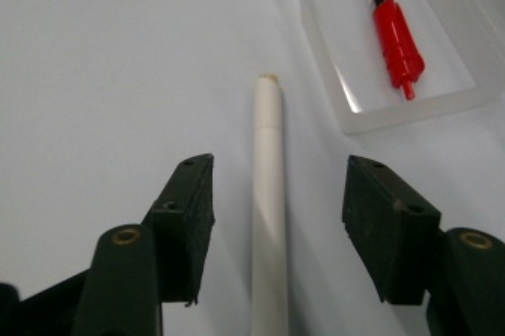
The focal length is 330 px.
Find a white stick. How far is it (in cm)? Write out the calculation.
Location: (267, 249)
Edge pixels: (254, 204), (284, 204)
Span in pixels = 284 - 254 = 30 px
Actual span ≈ 1.2 cm
Distance from the camera = focal length * actual span / span in pixels = 330 * 1.2 / 30 = 13.2 cm
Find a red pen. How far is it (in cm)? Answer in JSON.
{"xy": [403, 61], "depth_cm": 14.6}
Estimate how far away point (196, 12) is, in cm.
17.9
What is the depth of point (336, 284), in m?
0.121
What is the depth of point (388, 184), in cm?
7.6
